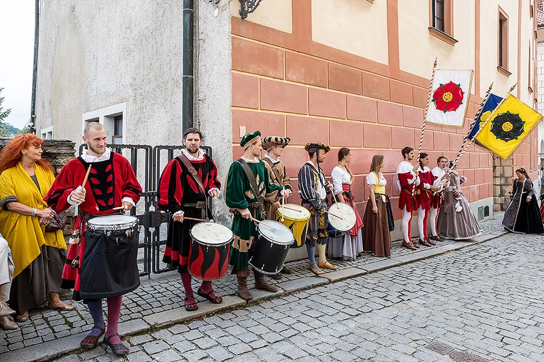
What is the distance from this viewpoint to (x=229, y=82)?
5359mm

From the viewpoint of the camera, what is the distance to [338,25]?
22.7 ft

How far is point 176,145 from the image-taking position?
6348mm

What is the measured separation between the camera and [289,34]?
608cm

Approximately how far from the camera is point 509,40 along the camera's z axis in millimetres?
13359

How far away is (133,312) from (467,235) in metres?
6.97

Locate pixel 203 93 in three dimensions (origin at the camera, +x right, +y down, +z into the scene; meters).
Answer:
(-0.97, -1.23, 5.69)

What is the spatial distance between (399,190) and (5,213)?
6.79 meters

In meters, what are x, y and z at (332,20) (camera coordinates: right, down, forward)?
(1.02, -2.71, 6.80)

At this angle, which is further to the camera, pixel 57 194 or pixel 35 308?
pixel 35 308

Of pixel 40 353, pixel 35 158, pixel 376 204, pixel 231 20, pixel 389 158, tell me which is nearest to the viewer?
pixel 40 353

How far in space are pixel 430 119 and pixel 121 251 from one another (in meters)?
6.86

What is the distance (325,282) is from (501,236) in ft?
20.5

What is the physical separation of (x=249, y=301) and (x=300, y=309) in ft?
1.79

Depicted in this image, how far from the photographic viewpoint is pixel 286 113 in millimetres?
6031

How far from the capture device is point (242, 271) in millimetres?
4379

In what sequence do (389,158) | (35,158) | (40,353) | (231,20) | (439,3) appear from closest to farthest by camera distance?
(40,353), (35,158), (231,20), (389,158), (439,3)

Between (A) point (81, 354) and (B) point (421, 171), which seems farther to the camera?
(B) point (421, 171)

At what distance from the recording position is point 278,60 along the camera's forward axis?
5938 millimetres

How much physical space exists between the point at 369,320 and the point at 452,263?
319 cm

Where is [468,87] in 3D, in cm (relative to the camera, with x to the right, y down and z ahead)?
(387, -184, 792)

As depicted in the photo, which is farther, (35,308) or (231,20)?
(231,20)

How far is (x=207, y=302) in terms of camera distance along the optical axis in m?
4.18
